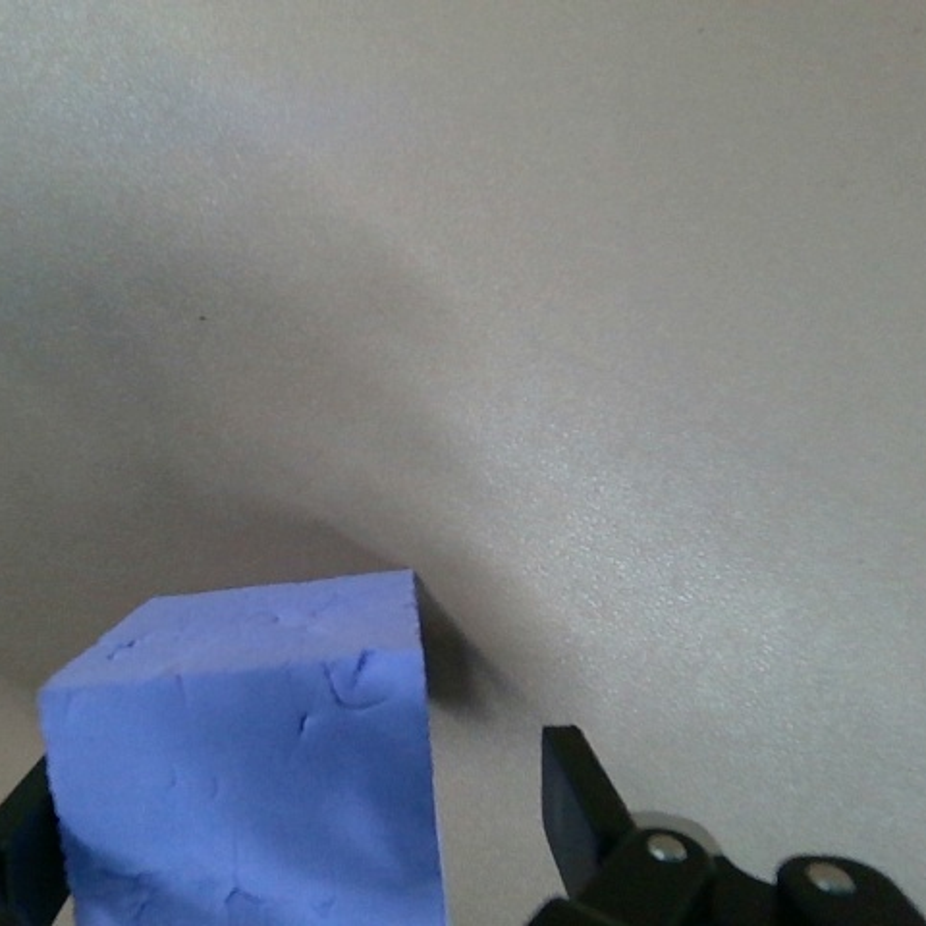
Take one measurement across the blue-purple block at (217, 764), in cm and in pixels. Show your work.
True size ≈ 5.8 cm
Opposite edges: (51, 779), (428, 747)
Apparent size = √((428 - 51)² + (779 - 747)²) = 378 px
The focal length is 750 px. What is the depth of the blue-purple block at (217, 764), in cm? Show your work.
Depth = focal length · true size / apparent size = 750 · 5.8 / 378 = 11.5 cm
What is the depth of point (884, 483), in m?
0.170
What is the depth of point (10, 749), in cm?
17.8
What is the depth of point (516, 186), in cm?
16.6
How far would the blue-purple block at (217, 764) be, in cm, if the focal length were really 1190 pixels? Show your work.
Depth = focal length · true size / apparent size = 1190 · 5.8 / 378 = 18.3 cm
